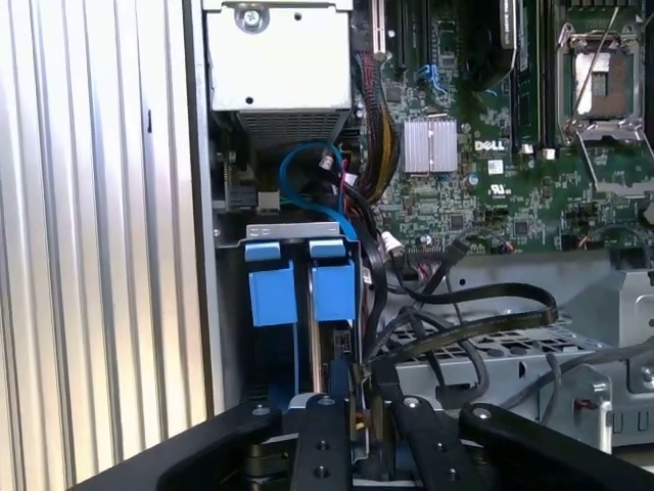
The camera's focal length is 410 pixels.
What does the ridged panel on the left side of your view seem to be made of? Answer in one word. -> Metal
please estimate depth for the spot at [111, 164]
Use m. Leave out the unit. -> 0.328
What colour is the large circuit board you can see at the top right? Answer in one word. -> Green
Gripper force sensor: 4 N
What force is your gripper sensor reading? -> 4 N
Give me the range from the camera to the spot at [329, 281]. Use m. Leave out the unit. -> 0.193
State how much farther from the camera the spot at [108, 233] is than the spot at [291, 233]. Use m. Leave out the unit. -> 0.140
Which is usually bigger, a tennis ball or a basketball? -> A basketball
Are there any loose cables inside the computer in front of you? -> Yes, there are loose cables inside it.
